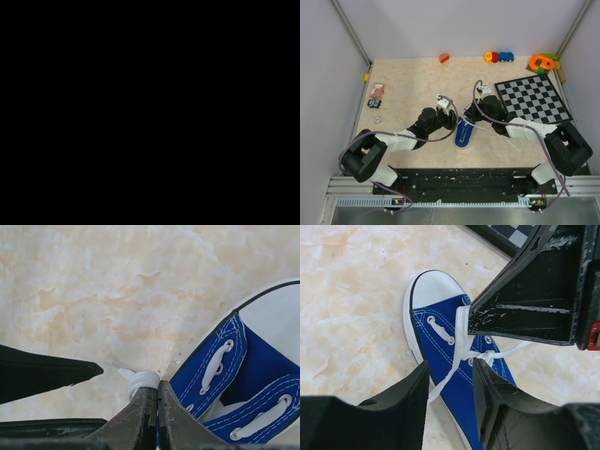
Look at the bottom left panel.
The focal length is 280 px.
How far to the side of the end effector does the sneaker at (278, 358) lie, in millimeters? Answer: Right: 74 mm.
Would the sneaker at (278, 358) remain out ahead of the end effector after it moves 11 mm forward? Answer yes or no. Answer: Yes.
